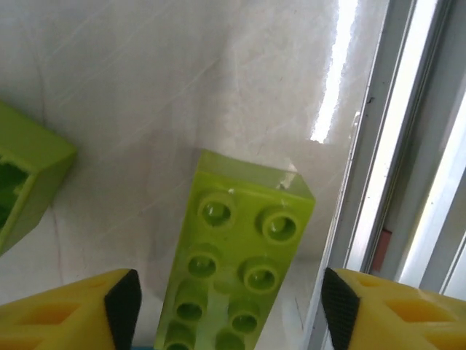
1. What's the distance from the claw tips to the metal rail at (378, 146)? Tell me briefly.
It measures 2.5 inches.
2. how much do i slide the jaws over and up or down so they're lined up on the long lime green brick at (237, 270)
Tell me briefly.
0.1 inches to the right and 0.6 inches up, roughly.
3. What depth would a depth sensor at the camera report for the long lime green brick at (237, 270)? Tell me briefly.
Its depth is about 3.1 inches.
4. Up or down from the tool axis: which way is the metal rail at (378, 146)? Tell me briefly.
Move up.
